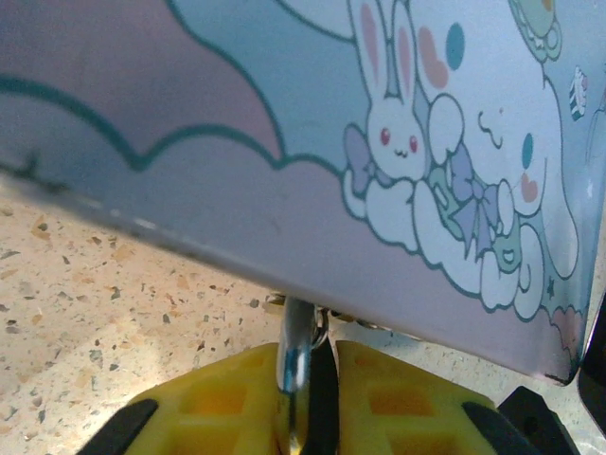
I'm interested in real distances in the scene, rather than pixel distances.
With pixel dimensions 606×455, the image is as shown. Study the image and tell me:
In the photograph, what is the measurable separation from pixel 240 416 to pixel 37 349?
0.228 ft

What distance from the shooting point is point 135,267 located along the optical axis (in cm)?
10.9

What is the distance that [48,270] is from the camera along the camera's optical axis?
3.79 inches

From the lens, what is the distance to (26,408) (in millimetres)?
94

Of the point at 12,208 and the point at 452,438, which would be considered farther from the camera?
the point at 12,208

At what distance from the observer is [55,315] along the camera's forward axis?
0.319 ft

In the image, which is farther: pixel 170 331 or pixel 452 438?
pixel 170 331

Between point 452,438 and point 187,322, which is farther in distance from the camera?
point 187,322

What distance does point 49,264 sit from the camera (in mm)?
96

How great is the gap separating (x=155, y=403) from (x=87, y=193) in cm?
4.3

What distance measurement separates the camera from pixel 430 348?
194 mm

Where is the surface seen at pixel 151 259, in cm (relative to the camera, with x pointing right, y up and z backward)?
(-4.6, -1.0, -11.1)

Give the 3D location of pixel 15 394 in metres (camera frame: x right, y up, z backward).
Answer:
(-0.073, -0.043, -0.093)

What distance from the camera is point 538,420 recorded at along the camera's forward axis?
4.97 inches

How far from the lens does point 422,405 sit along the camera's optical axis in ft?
0.21

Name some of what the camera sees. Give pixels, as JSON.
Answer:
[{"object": "padlock", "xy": [295, 358]}]

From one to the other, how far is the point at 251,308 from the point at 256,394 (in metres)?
0.07

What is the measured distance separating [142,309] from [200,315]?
0.060ft
